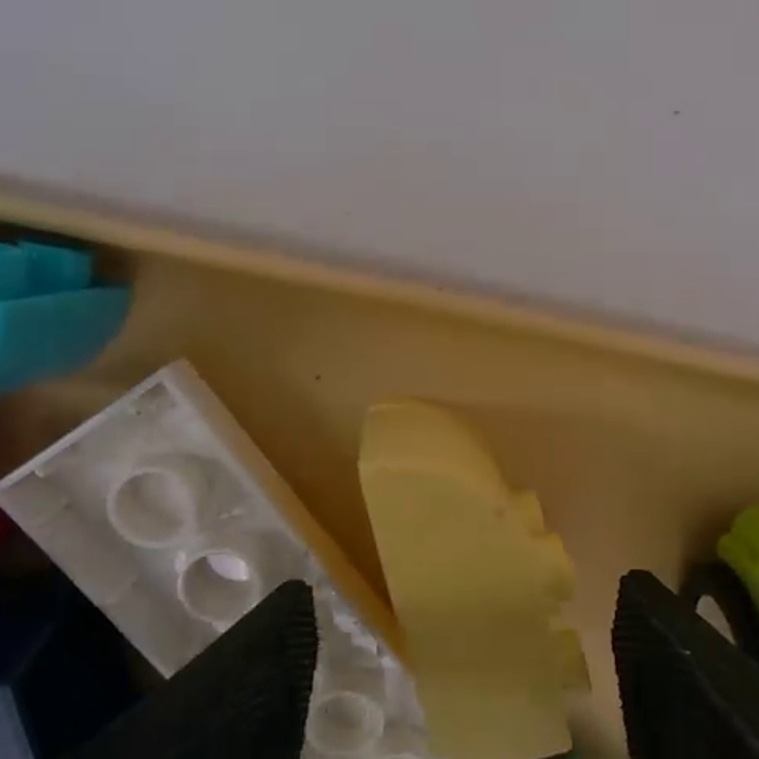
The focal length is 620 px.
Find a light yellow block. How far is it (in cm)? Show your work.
Pixel: (478, 577)
Opposite edges: (392, 599), (564, 553)
Size in pixels = sqrt((564 - 392)^2 + (599 - 553)^2) = 178 px
Actual size ≈ 2.5 cm
Depth = focal length * actual size / size in pixels = 620 * 2.5 / 178 = 8.7 cm
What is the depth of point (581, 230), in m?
0.10
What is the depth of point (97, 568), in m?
0.10
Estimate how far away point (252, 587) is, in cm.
9.8
